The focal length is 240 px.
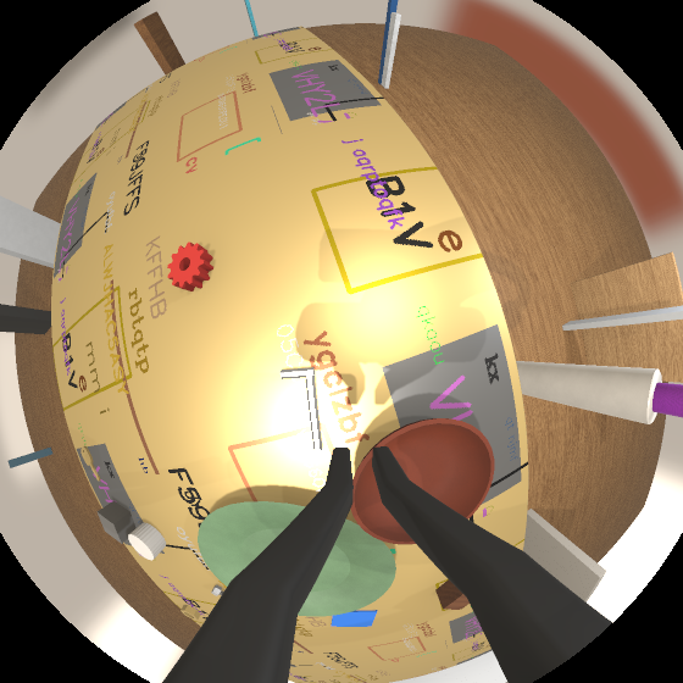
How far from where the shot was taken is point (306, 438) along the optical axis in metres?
0.16

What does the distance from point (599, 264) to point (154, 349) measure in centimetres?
256.5

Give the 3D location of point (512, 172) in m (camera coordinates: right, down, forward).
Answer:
(1.229, -1.212, 1.136)

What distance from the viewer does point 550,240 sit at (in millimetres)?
1120

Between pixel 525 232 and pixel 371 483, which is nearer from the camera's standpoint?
pixel 371 483

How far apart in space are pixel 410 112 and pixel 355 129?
5.985ft

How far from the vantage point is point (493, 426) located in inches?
6.13

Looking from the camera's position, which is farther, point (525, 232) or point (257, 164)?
point (525, 232)

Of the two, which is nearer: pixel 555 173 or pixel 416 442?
pixel 416 442

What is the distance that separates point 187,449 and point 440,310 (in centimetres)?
22.2

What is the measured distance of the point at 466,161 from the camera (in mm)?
1137

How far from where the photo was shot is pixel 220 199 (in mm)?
162

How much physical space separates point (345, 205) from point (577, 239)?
2.17 meters

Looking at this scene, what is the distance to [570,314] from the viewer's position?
110.6 centimetres

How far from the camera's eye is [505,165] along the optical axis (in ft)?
3.73

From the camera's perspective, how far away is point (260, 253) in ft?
0.53

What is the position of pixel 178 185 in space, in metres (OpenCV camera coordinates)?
(-0.156, -0.149, 0.163)

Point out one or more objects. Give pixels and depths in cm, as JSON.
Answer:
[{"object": "cube", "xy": [449, 590], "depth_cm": 13.6}, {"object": "plate", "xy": [340, 577], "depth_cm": 14.8}, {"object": "bowl", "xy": [433, 467], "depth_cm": 15.1}, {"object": "gear", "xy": [195, 268], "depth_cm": 14.5}, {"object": "tile", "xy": [354, 615], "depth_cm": 14.7}, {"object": "hex key", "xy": [311, 400], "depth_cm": 15.2}]
